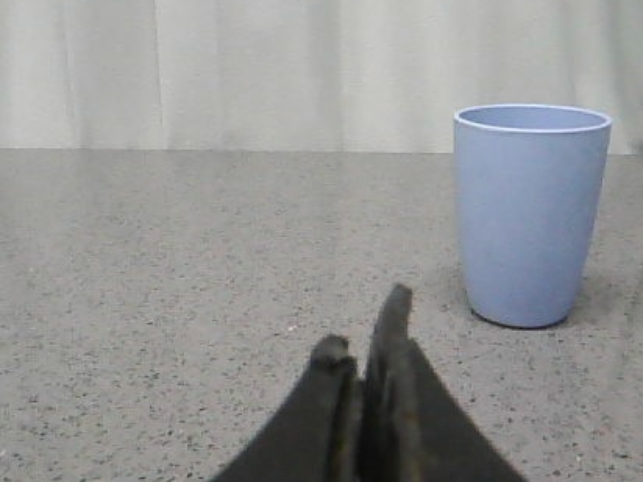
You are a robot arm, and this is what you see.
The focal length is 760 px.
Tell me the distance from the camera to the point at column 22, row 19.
about 77.0 cm

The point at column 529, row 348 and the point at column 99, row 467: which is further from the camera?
the point at column 529, row 348

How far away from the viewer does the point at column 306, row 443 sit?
about 8.6 cm

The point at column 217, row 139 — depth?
about 80.2 cm

